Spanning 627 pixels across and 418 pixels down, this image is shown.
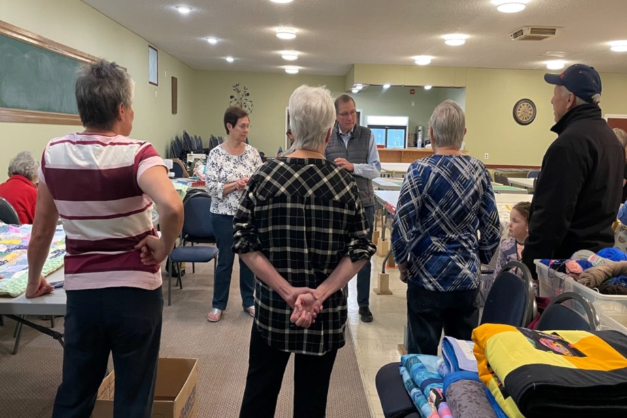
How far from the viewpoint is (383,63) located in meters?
8.51

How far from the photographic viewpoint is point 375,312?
3592 mm

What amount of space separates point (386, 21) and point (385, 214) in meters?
2.19

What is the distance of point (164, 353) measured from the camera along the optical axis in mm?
2797

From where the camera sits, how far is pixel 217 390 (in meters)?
2.38

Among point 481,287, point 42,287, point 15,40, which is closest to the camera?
point 42,287

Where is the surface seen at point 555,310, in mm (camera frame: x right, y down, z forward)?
(729, 306, 1377)

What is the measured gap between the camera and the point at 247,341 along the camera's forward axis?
2967mm

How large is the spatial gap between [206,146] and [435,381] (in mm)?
10049

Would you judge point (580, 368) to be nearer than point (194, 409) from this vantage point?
Yes

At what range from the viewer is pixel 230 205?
3.04m

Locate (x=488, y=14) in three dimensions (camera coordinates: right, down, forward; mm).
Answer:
(1827, -2024, 4762)

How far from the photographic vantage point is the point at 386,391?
1433 millimetres

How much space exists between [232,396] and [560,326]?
163 cm

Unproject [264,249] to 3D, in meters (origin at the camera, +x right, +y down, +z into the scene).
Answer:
(-0.15, 0.12, 1.39)

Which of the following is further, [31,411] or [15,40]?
[15,40]

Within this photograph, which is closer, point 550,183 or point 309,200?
point 309,200

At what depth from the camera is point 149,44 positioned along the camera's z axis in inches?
276

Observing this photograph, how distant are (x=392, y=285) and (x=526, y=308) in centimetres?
285

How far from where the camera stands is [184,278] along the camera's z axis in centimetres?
427

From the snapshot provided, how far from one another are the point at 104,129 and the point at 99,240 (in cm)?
33

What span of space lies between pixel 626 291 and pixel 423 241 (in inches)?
26.6

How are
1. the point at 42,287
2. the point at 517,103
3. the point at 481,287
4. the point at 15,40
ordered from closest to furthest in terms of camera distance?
the point at 42,287
the point at 481,287
the point at 15,40
the point at 517,103
